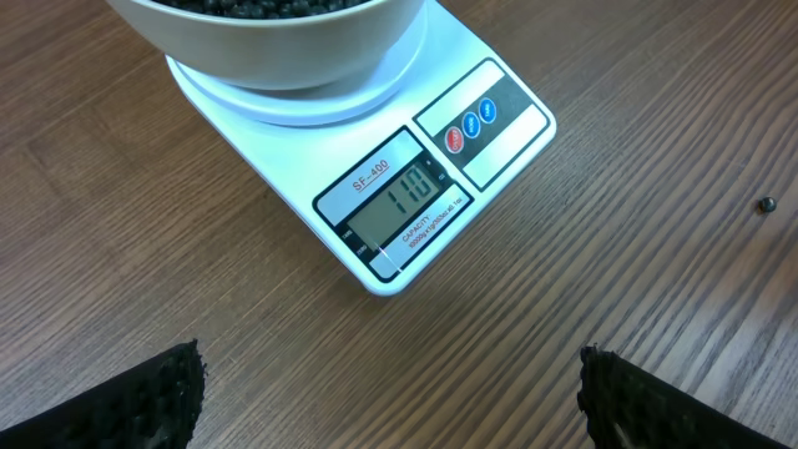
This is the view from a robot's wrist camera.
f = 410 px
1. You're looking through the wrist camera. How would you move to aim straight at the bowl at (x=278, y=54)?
Left: 4cm, up: 6cm.
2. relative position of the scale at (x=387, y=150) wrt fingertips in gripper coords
Left: 1cm, up: 1cm, forward: 14cm.
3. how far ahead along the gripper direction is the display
Approx. 13cm.
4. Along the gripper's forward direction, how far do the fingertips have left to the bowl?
Approx. 9cm.
